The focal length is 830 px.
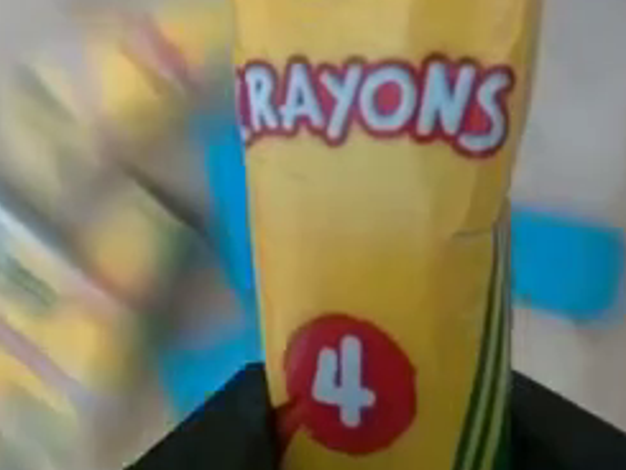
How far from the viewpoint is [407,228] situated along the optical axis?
0.074 meters

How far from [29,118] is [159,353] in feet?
0.283

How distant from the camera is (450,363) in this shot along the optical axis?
0.077 m

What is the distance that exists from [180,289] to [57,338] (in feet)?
0.129

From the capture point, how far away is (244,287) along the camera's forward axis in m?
0.233

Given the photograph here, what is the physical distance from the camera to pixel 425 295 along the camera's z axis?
2.98 inches

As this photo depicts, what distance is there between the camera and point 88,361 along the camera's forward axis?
0.243m

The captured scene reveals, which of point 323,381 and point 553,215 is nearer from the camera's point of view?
point 323,381

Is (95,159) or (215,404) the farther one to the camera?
(95,159)

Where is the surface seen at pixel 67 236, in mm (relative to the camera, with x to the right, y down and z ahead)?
(-78, 0, 261)

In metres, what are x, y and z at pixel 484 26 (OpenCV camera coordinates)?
(0.014, -0.018, 0.070)

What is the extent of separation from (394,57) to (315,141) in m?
0.010

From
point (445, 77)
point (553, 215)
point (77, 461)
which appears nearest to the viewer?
point (445, 77)

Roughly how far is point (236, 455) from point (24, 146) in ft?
0.692

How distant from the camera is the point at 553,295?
0.612 ft

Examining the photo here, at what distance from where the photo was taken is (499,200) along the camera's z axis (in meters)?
0.075

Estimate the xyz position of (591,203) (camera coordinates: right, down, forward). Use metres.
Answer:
(0.065, -0.007, 0.196)

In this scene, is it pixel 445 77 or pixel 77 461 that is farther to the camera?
pixel 77 461

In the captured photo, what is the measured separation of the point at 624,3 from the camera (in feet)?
0.644

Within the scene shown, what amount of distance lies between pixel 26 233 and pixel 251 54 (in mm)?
208

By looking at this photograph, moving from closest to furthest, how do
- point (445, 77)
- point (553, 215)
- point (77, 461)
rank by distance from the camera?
1. point (445, 77)
2. point (553, 215)
3. point (77, 461)

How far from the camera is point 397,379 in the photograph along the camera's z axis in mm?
78
